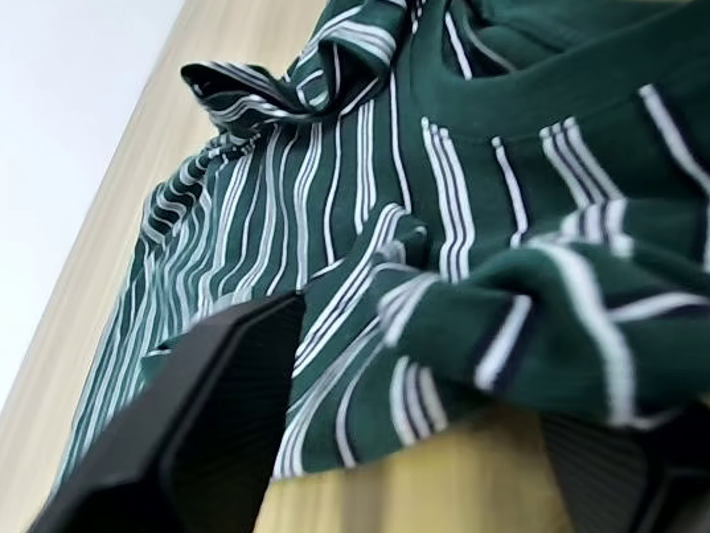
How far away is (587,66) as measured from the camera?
0.338ft

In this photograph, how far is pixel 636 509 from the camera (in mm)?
51

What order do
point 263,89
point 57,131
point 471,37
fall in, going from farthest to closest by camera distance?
point 57,131 > point 263,89 > point 471,37

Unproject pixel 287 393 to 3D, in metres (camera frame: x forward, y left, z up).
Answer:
(0.084, 0.014, -0.027)

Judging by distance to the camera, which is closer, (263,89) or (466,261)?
(466,261)

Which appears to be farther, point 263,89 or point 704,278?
point 263,89

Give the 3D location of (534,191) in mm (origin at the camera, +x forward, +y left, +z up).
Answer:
(105, -48, 20)

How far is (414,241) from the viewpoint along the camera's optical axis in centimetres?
12.5

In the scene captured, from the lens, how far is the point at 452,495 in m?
0.104

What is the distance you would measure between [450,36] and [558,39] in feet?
0.147

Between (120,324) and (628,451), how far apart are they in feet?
1.232

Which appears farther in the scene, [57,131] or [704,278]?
[57,131]

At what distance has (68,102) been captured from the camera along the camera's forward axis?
63.3 cm

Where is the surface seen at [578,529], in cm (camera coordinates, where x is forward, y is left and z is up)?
(6.5, -3.8, -4.5)

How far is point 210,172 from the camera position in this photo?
286 millimetres

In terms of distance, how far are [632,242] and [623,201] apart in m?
0.025

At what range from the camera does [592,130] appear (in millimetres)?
101

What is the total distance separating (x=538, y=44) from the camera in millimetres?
117

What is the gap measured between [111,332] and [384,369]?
1.067 feet

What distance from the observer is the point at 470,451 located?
0.106 m

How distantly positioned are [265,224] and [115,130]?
58.4 cm

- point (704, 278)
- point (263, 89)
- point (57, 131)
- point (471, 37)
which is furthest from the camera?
point (57, 131)

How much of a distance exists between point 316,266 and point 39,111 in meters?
0.669
